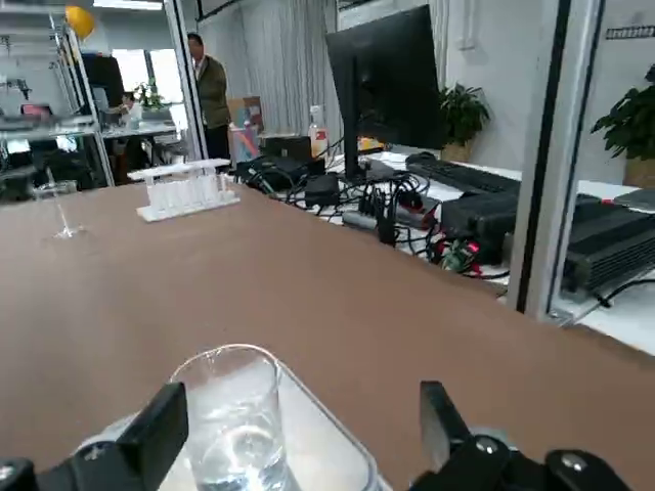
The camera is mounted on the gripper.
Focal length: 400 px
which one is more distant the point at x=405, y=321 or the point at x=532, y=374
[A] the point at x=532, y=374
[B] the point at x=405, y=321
B
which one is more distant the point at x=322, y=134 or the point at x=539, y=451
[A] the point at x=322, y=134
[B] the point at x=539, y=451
A
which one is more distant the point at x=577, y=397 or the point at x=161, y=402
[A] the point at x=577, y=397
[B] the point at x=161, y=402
A
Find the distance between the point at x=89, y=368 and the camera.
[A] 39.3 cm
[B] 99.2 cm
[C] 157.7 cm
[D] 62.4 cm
A
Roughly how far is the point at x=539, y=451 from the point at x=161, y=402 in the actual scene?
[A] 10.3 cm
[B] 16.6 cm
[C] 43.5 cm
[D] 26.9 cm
D
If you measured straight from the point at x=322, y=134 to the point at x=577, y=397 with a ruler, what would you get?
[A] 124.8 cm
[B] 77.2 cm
A
